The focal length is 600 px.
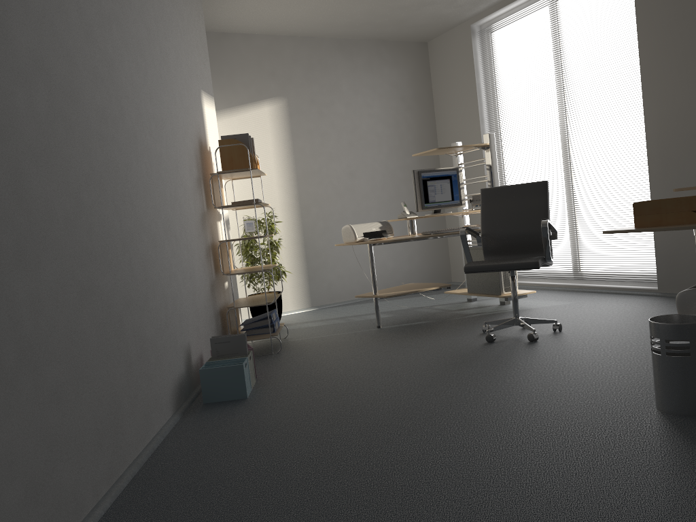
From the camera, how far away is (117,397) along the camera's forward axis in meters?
2.39

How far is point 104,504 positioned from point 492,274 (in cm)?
386

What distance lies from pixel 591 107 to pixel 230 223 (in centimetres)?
366

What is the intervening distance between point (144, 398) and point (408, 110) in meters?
5.41

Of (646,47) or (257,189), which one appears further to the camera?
(257,189)

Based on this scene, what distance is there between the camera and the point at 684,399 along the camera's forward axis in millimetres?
2365

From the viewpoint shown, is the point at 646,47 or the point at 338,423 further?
the point at 646,47

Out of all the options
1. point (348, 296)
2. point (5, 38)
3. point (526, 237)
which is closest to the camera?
point (5, 38)

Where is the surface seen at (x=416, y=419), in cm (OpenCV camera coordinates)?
(31, 71, 269)

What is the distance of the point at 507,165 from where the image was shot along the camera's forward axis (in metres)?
6.71

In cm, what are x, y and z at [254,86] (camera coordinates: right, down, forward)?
(-98, -183, 634)

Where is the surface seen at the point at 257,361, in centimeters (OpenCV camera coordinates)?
(-65, 71, 429)

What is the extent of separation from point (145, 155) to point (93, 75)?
2.08 ft

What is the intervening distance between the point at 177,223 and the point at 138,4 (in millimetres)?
1230

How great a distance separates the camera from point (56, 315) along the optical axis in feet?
6.45

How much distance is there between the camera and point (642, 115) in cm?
507

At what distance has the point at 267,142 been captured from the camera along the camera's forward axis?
21.0ft

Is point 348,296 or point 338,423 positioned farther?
point 348,296

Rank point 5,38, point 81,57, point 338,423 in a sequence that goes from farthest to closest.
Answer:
point 338,423, point 81,57, point 5,38

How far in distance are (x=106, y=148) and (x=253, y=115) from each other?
154 inches

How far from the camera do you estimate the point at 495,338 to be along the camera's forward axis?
4.06 m

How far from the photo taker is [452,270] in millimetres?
7528

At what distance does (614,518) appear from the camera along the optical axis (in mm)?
1683
